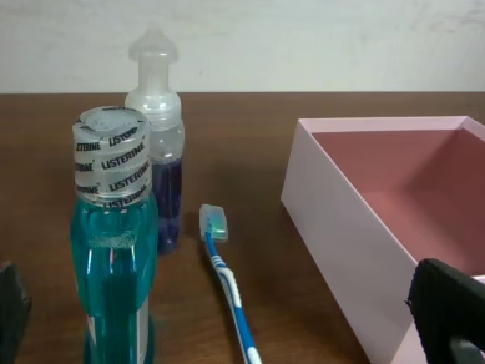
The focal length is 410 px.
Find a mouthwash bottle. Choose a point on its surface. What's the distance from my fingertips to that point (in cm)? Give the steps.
Where the fingertips would meet: at (219, 283), depth: about 9.5 cm
Mouthwash bottle: at (115, 218), depth: about 16.6 cm
Ahead = object depth - fingertip depth = 16.6 - 9.5 = 7.1 cm
Right of the fingertips: about -4.3 cm
Down from the fingertips: about -0.2 cm
Distance = sqrt(ahead^2 + right^2 + down^2) = sqrt(7.1^2 + (-4.3)^2 + (-0.2)^2) = 8.3 cm
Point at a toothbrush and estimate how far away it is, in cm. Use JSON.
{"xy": [212, 213], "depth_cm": 36.7}
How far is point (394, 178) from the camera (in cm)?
43.3
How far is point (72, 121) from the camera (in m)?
0.524
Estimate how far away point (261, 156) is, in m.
0.490
